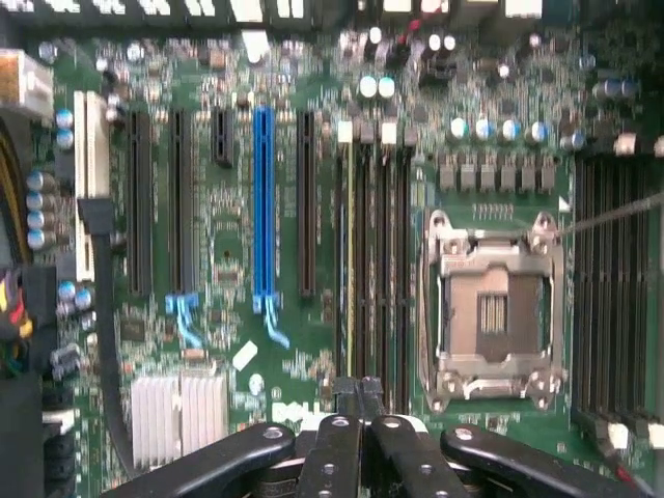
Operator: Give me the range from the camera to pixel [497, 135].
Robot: Depth: 20.7 cm.
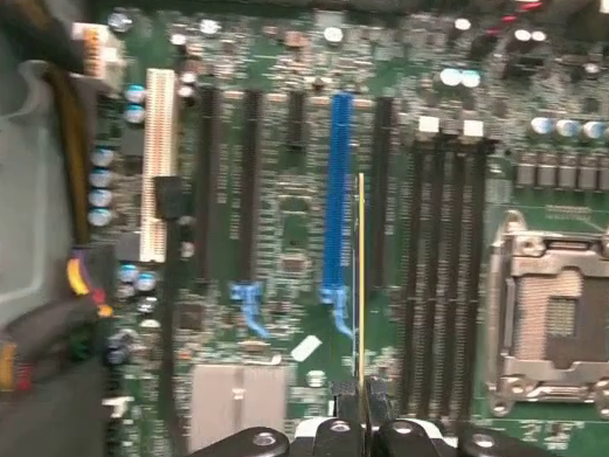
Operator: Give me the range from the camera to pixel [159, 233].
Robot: Depth: 20.9 cm.
